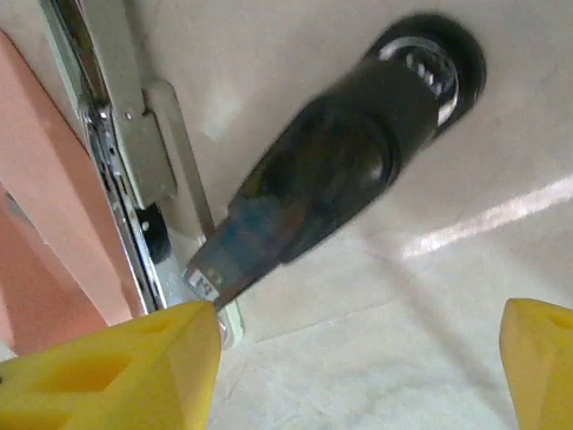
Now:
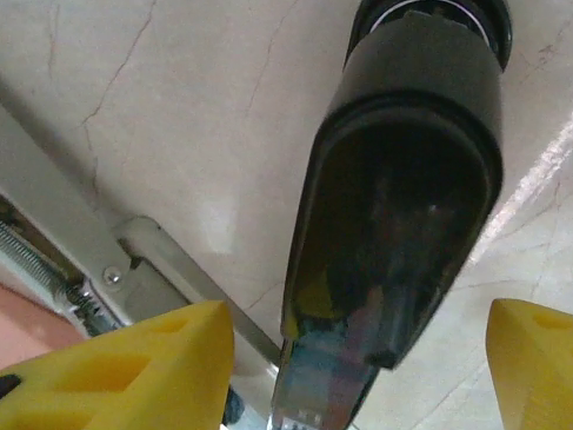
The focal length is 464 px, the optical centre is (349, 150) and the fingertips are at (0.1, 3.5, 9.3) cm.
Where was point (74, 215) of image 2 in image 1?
[122, 56]
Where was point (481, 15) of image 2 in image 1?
[463, 77]
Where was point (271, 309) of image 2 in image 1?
[223, 196]
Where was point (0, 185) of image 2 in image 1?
[82, 4]
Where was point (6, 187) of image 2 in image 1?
[85, 11]
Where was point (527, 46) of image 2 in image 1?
[486, 111]
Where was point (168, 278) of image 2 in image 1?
[163, 135]
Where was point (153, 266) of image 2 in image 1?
[156, 121]
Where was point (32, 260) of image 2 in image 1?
[76, 70]
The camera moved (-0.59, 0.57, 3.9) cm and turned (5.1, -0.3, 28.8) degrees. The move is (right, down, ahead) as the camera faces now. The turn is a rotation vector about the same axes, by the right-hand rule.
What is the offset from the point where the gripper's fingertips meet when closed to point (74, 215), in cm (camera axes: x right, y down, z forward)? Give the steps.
Same point in image 1: (122, 56)
Lens distortion: small
With the camera's turn undone = (122, 56) rotated by (-5.1, 0.3, -28.8) degrees = (119, 216)
Parallax in x = 119 - 74 = 45 px
Pixels from centre = 119 - 349 = -230 px
Depth = (focal length × move right - pixels from centre × move ahead) / parallax = (464 × (-0.59) - (-230) × 3.9) / 45 = (-273.76 - (-897)) / 45 = 623.24 / 45 = 13.8 cm
Right of the camera = (x - centre x) × depth / focal length = (74 - 349) × 13.8 / 464 = -8.2 cm
Down from the camera = (y - centre y) × depth / focal length = (215 - 150) × 13.8 / 464 = 1.9 cm
From the fingertips = (right, down, depth) - fingertips = (-8.2, 1.9, 13.8) - (0.1, 3.5, 9.3) = (-8.3, -1.6, 4.5) cm
Would the fingertips close on that exact spot? no
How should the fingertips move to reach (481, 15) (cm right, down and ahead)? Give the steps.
Same point in image 1: (463, 77)
Lens distortion: small
With the camera's turn undone = (463, 77) rotated by (-5.1, 0.3, -28.8) degrees = (425, 71)
Parallax in x = 425 - 481 = -56 px
Pixels from centre = 425 - 349 = 76 px
Depth = (focal length × move right - pixels from centre × move ahead) / parallax = (464 × (-0.59) - 76 × 3.9) / (-56) = (-273.76 - 296.4) / (-56) = -570.16 / (-56) = 10.2 cm
Right of the camera = (x - centre x) × depth / focal length = (481 - 349) × 10.2 / 464 = 2.9 cm
Down from the camera = (y - centre y) × depth / focal length = (15 - 150) × 10.2 / 464 = -3.0 cm
From the fingertips = (right, down, depth) - fingertips = (2.9, -3.0, 10.2) - (0.1, 3.5, 9.3) = (2.8, -6.5, 0.9) cm
Would the fingertips close on that exact spot? no
